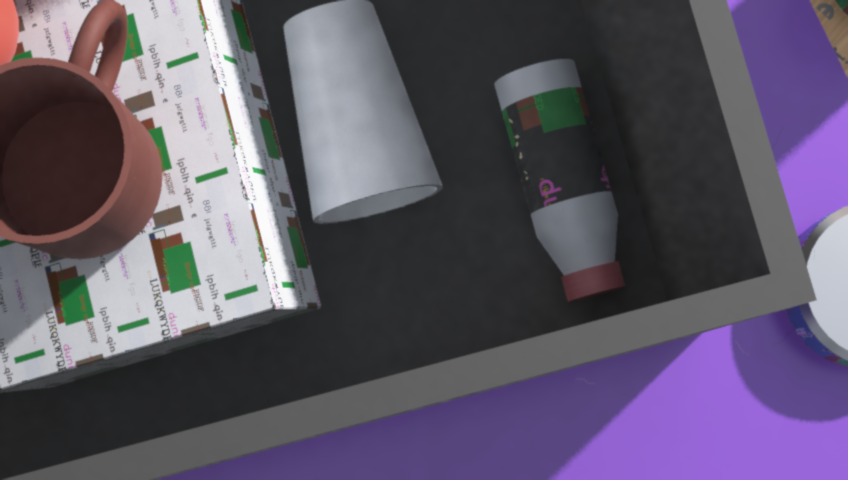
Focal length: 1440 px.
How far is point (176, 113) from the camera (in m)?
0.666
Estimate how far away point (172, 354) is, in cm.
74.8
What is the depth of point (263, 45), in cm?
76.8
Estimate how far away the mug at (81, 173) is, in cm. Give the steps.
Actual span ≈ 10.5 cm
Endpoints: (81, 25), (81, 258)
Apparent span = 258 − 25 = 233 px
Distance = focal length × actual span / apparent span = 1440 × 10.5 / 233 = 64.9 cm
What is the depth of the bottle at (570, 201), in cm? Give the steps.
Actual span ≈ 12.0 cm
Endpoints: (531, 65), (597, 294)
Apparent span = √((597 − 531)² + (294 − 65)²) = 238 px
Distance = focal length × actual span / apparent span = 1440 × 12.0 / 238 = 72.6 cm
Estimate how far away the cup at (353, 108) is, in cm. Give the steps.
Actual span ≈ 5.5 cm
Endpoints: (298, 123), (406, 94)
Apparent span = √((406 − 298)² + (123 − 94)²) = 112 px
Distance = focal length × actual span / apparent span = 1440 × 5.5 / 112 = 70.7 cm
